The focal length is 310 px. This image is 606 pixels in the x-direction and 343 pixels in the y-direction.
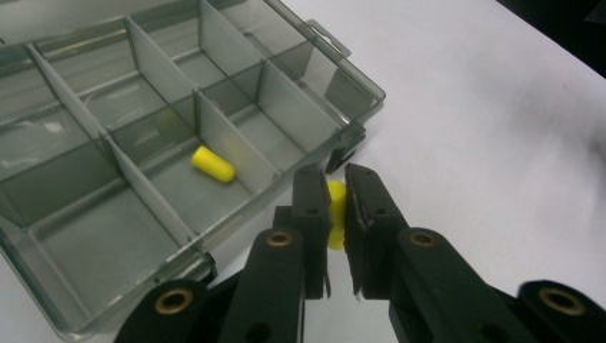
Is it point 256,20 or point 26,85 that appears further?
point 256,20

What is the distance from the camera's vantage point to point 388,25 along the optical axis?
32.1 centimetres

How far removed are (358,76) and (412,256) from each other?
16.3cm

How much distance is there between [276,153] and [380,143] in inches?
3.29

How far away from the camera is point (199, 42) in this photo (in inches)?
8.82

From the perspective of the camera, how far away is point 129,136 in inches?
5.76

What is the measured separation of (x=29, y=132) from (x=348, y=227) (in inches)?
7.14

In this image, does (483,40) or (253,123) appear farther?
(483,40)

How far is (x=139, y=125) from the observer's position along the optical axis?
0.146 m

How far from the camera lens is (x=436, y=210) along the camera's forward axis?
0.220m

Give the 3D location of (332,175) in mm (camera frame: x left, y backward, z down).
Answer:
(-19, -209, 2)

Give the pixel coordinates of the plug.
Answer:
(336, 210)

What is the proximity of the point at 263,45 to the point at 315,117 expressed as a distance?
9.7 cm

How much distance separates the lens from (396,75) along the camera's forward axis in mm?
284

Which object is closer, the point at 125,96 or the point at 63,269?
the point at 63,269

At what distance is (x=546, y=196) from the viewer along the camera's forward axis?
0.261 meters

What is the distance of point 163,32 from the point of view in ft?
0.639

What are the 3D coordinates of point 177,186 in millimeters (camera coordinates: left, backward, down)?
(71, -175, 8)
